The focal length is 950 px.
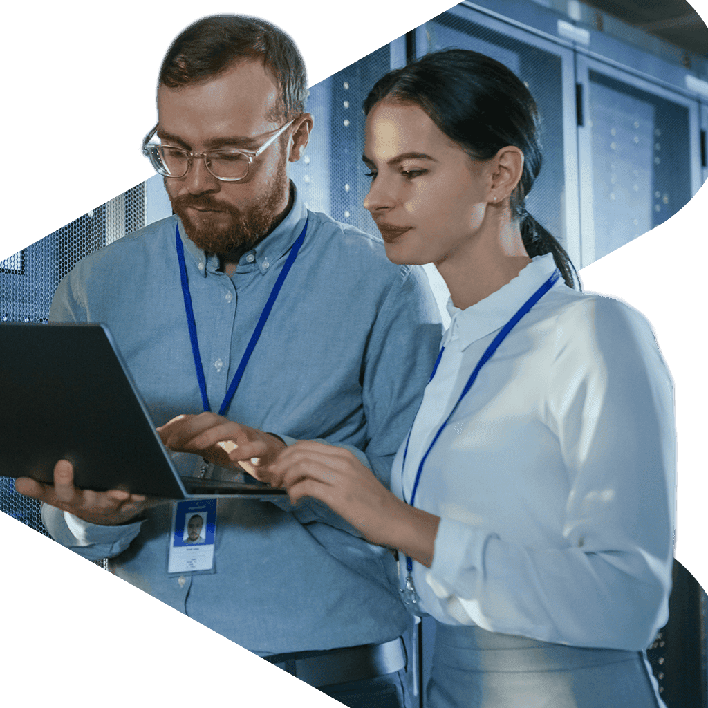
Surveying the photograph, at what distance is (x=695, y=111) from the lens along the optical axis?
2.61m

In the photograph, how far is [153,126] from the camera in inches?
108

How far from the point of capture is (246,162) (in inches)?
104

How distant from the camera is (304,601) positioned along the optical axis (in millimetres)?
2644

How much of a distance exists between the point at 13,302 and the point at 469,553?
162 centimetres

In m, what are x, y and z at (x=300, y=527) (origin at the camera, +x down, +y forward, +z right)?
(0.49, 2.66, -0.15)

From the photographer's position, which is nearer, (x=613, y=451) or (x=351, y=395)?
(x=613, y=451)

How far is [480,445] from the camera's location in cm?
227

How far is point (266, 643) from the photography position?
2666 millimetres

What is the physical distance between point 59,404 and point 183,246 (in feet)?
2.03

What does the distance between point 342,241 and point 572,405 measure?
85 cm

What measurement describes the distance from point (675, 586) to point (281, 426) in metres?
1.11

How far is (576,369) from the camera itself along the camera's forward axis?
2210 mm

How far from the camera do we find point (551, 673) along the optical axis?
7.64 ft

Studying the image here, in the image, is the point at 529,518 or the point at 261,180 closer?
the point at 529,518

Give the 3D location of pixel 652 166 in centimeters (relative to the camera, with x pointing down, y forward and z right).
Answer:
(-51, 266, 82)

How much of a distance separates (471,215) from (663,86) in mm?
697

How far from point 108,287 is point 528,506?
142 cm

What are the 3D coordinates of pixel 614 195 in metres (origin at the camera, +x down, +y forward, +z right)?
(-0.43, 2.64, 0.71)

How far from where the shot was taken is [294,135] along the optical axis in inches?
107
